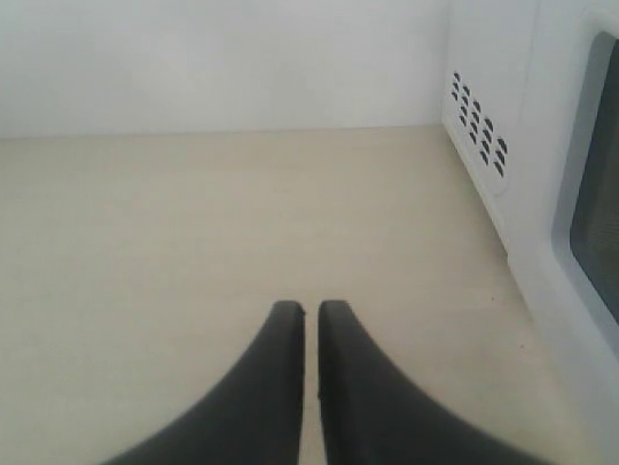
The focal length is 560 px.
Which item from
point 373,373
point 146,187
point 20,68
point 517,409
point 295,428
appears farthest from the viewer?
point 20,68

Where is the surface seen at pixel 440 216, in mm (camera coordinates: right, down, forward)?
(117, -14, 504)

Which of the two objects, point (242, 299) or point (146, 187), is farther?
point (146, 187)

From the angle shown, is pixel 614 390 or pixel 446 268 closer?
pixel 614 390

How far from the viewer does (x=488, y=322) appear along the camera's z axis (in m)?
0.390

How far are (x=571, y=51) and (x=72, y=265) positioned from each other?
1.249 feet

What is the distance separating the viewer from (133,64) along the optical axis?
62.5 cm

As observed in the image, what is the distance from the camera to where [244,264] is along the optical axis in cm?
44.9

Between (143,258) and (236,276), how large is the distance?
0.267 feet

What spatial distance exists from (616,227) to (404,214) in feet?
0.776

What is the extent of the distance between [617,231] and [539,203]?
7.4 cm

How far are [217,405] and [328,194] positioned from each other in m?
0.470

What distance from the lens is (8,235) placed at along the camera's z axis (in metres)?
0.487

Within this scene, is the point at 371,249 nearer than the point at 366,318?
No

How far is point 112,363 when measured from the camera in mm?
364

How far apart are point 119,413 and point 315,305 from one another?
145 millimetres

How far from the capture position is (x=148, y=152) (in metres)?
0.624

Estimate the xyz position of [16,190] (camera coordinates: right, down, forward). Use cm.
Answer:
(-28.5, -4.2, 55.5)

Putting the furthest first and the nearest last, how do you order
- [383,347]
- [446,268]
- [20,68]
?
[20,68] → [446,268] → [383,347]

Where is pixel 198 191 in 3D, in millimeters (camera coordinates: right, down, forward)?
(-108, -40, 551)

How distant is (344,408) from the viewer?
0.073 metres

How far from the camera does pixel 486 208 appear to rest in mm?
463

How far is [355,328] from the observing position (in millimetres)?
98
